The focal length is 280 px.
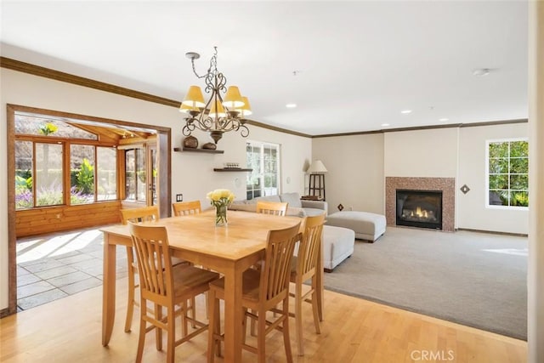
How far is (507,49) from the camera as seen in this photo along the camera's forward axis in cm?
247

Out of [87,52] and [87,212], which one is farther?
[87,212]

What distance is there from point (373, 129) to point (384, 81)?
402cm

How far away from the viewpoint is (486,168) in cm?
620

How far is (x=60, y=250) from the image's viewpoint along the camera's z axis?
4.83 m

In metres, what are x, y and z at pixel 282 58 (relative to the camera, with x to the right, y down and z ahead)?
(0.10, -1.15, 2.64)

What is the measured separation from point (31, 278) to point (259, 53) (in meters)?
3.91

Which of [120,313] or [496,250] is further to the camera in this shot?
[496,250]

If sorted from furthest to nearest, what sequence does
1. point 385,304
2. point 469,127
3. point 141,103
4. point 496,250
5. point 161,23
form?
point 469,127, point 496,250, point 141,103, point 385,304, point 161,23

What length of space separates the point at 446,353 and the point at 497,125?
5789 millimetres

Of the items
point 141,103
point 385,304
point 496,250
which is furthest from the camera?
point 496,250

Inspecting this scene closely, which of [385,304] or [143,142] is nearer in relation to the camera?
[385,304]

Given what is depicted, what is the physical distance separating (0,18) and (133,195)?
5.79m

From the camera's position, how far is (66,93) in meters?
2.99

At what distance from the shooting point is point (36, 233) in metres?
5.85

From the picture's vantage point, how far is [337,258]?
388 centimetres

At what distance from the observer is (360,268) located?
13.0ft

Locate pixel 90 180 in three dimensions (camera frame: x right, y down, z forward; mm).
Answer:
(-4416, -21, 6867)

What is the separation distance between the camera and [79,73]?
2.99 metres

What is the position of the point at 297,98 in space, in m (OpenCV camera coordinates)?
(0.37, -1.20, 4.06)

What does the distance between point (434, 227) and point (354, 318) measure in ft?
16.2

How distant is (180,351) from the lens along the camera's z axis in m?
2.18

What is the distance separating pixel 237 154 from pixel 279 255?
386 cm
